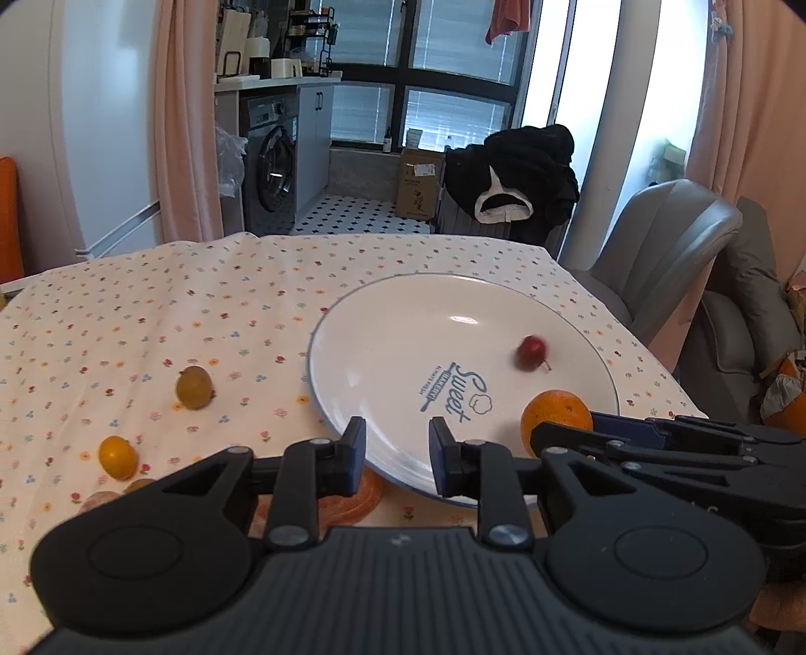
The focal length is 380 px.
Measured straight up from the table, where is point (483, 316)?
1.9 centimeters.

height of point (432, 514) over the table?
0.0 centimeters.

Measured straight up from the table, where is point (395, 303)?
2.5 centimeters.

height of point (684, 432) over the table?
7.1 centimeters.

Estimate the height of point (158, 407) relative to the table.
0.0 centimeters.

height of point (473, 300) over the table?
2.6 centimeters.

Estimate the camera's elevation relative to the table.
18.8 centimeters.

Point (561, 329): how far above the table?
3.3 centimeters.

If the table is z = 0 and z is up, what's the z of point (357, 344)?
1.8 centimeters.

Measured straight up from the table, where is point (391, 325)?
1.6 centimeters.

